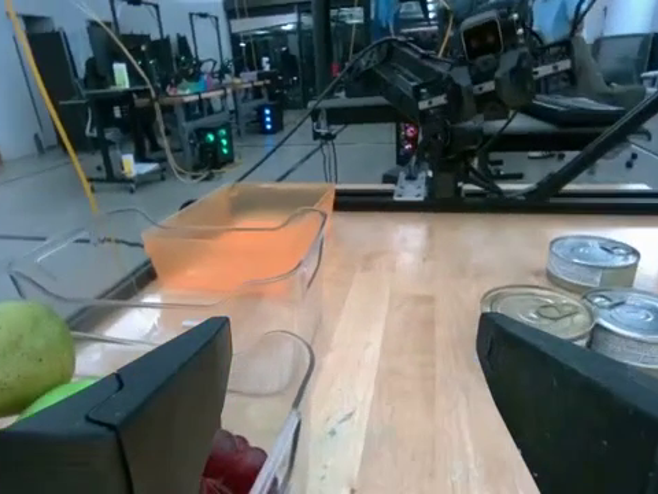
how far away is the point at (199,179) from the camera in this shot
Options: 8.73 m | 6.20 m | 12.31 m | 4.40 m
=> 4.40 m
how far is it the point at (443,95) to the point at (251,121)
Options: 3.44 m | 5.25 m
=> 5.25 m
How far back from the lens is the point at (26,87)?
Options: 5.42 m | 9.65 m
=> 5.42 m
